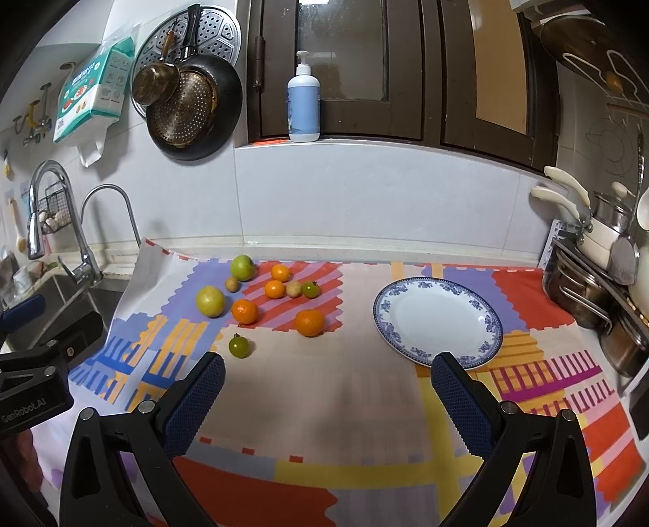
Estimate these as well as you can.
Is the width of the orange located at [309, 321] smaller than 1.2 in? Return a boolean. false
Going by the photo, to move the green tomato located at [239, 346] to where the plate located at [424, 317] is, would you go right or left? right
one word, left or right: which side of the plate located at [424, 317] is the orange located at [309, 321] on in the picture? left
